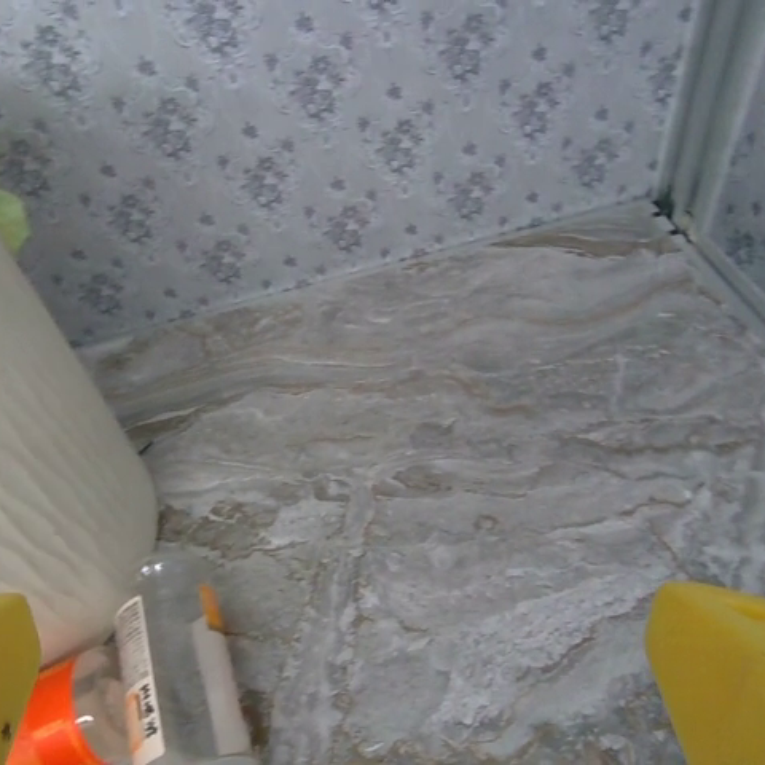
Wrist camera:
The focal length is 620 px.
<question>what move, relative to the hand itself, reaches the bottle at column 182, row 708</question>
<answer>Left by 7.6 cm / down by 20.4 cm / forward by 13.9 cm.</answer>
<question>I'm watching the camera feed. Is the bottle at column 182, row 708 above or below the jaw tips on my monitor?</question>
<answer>Below.</answer>
